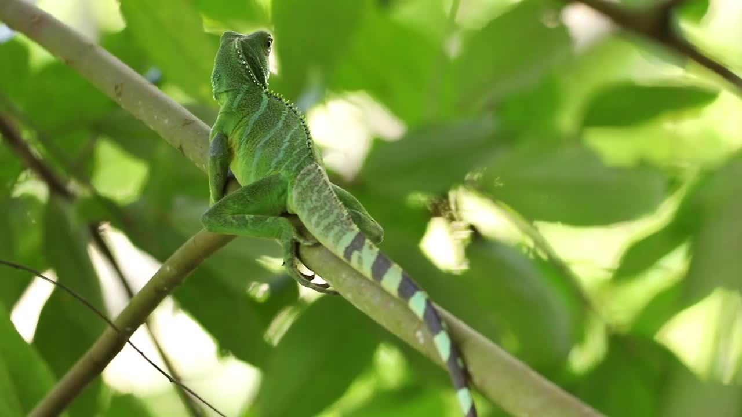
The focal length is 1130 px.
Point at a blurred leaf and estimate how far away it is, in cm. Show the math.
Location: (570, 186)
Edge pixels: (483, 174), (664, 197)
Span in pixels = sqrt((664 - 483)^2 + (197 - 174)^2) = 182 px
Actual span: about 14.0 cm
Depth = focal length * actual span / span in pixels = 1130 * 14.0 / 182 = 86.9 cm
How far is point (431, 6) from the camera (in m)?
1.141
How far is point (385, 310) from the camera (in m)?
0.704
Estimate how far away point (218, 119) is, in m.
0.964
